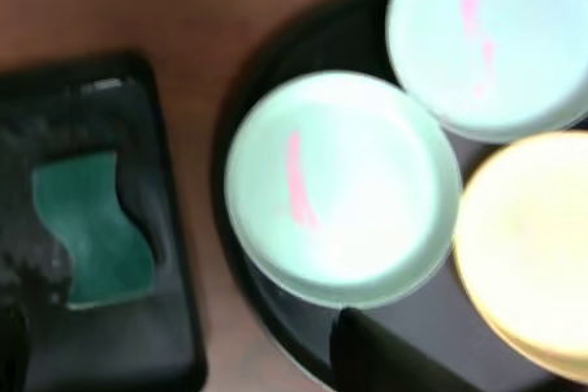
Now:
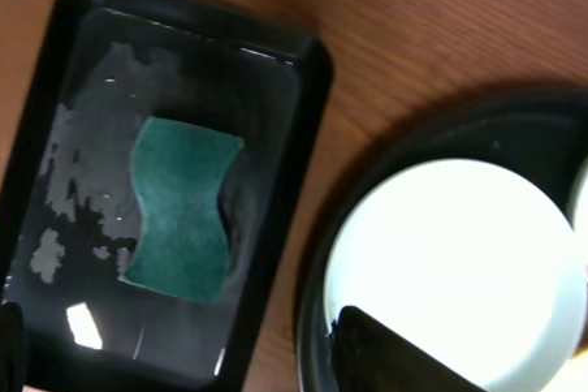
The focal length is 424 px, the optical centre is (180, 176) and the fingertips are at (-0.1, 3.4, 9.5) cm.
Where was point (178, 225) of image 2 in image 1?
[92, 240]
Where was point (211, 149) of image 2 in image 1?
[90, 169]
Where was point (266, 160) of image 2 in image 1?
[148, 158]
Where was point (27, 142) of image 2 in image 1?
out of view
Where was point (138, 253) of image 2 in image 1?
[74, 279]
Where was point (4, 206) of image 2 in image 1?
out of view
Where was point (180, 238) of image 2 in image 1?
[99, 251]
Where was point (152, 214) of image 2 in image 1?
[73, 243]
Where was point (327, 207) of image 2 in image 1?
[213, 171]
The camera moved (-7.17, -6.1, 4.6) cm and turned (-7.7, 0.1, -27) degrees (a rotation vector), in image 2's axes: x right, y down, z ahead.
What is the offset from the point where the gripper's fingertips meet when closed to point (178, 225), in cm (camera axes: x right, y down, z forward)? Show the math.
Same point in image 1: (92, 240)
Lens distortion: small
With the camera's turn undone = (92, 240) rotated by (7.7, -0.1, 27) degrees = (85, 138)
Shift in x = 85 - 178 = -93 px
Pixels from centre = 85 - 180 = -95 px
Depth = (focal length * move right - pixels from centre * move ahead) / shift = (424 * (-7.17) - (-95) * 4.6) / (-93) = (-3040.08 - (-437)) / (-93) = -2603.08 / (-93) = 28.0 cm
Right of the camera = (x - centre x) * depth / focal length = (178 - 180) * 28.0 / 424 = -0.1 cm
Down from the camera = (y - centre y) * depth / focal length = (225 - 176) * 28.0 / 424 = 3.2 cm
From the fingertips = (right, down, depth) - fingertips = (-0.1, 3.2, 28.0) - (-0.1, 3.4, 9.5) = (0.0, -0.2, 18.5) cm
Between the fingers? no
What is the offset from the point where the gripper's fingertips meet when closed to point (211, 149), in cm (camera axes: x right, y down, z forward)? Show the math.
Same point in image 1: (90, 169)
Lens distortion: small
With the camera's turn undone = (90, 169) rotated by (7.7, -0.1, 27) degrees = (114, 72)
Shift in x = 114 - 211 = -97 px
Pixels from centre = 114 - 180 = -66 px
Depth = (focal length * move right - pixels from centre * move ahead) / shift = (424 * (-7.17) - (-66) * 4.6) / (-97) = (-3040.08 - (-303.6)) / (-97) = -2736.48 / (-97) = 28.2 cm
Right of the camera = (x - centre x) * depth / focal length = (211 - 180) * 28.2 / 424 = 2.1 cm
Down from the camera = (y - centre y) * depth / focal length = (149 - 176) * 28.2 / 424 = -1.8 cm
From the fingertips = (right, down, depth) - fingertips = (2.1, -1.8, 28.2) - (-0.1, 3.4, 9.5) = (2.2, -5.2, 18.7) cm
Between the fingers? no
